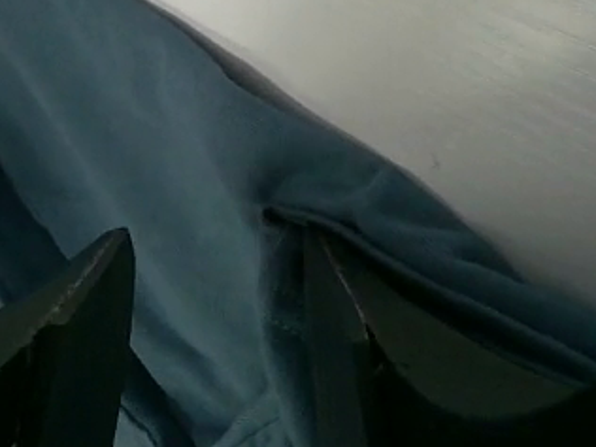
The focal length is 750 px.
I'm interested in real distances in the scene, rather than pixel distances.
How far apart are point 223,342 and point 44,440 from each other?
0.389 feet

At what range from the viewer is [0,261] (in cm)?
27.8

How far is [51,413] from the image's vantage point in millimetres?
82

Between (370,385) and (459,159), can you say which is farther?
(459,159)

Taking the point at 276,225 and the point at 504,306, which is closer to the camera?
the point at 504,306

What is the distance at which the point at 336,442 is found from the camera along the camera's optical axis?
0.322 feet

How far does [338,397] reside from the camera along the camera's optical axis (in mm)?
94

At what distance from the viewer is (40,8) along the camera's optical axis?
0.729ft

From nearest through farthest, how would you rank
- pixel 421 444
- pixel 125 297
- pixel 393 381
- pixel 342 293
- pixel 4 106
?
pixel 421 444 < pixel 393 381 < pixel 342 293 < pixel 125 297 < pixel 4 106

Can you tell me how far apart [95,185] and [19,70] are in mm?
53

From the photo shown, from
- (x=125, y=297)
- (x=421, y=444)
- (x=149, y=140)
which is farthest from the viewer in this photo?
(x=149, y=140)

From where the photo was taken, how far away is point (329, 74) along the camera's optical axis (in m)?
0.133

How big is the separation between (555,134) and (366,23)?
0.036 m

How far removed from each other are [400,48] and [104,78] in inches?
4.53

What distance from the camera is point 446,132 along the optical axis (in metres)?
0.117

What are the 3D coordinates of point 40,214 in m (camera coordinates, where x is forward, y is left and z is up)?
(0.290, 0.102, 0.004)

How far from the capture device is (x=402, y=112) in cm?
12.3

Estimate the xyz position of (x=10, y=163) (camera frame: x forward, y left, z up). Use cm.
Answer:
(30.7, 12.1, 2.5)

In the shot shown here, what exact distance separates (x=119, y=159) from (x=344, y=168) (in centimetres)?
9.8

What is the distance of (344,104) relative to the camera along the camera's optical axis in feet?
0.438

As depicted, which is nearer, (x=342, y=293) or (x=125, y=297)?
(x=342, y=293)

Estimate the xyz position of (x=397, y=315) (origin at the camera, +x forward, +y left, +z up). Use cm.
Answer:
(9.9, -1.3, -1.2)
